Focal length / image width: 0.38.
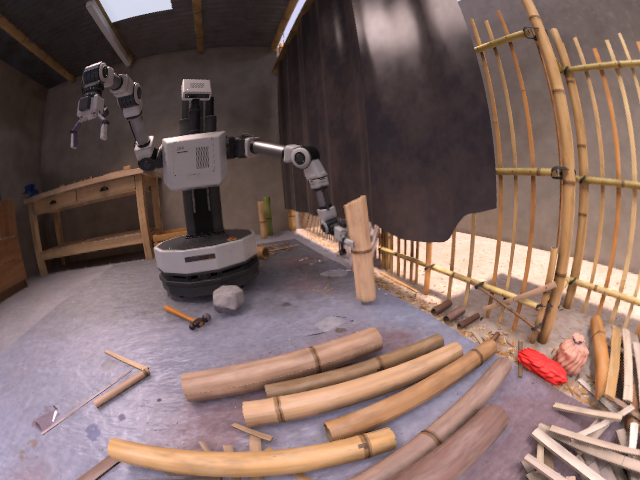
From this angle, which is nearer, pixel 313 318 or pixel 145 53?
pixel 313 318

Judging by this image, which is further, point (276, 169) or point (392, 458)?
point (276, 169)

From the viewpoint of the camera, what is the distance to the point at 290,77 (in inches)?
73.82

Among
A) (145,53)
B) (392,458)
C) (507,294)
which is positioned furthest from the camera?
(145,53)

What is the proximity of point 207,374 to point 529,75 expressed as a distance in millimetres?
2463

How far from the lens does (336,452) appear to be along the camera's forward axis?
0.29m

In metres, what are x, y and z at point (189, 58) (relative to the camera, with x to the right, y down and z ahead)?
(-1.533, -2.132, 2.043)

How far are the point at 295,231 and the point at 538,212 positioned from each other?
7.827 feet

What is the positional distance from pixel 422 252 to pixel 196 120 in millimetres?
1582

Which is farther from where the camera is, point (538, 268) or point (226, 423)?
point (538, 268)

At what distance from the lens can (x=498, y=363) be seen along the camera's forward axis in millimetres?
421

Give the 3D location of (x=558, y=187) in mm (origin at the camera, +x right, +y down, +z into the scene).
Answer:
(1673, -368, 1116)

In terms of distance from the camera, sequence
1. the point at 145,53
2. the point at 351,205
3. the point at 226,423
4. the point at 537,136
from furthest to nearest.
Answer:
the point at 145,53
the point at 537,136
the point at 351,205
the point at 226,423

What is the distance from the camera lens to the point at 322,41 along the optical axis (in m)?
1.18

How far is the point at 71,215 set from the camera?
1.83 metres

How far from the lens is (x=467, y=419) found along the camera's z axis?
31.6 cm

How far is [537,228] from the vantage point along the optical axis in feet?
4.38

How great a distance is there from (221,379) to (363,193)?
0.96m

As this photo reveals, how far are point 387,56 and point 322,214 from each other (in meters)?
0.71

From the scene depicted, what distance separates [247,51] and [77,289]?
2994 mm

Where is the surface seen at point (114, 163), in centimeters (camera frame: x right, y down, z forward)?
(-230.1, -85.7, 198.0)

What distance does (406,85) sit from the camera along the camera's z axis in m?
0.71

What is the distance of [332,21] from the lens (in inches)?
40.96
